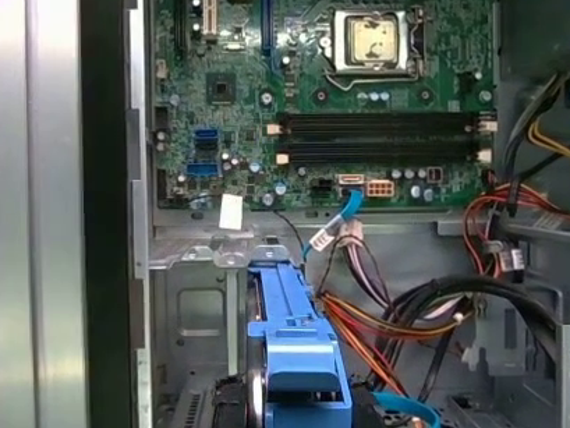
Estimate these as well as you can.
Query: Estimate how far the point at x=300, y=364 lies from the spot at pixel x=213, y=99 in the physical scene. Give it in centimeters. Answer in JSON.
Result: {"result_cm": 29.1}
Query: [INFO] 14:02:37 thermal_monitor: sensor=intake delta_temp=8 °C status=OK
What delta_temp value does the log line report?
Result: 8 °C
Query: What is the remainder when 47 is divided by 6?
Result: 5
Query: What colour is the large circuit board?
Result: The circuit board is green.
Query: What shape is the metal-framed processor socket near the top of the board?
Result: It is roughly square.
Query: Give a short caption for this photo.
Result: Inside an open desktop computer case
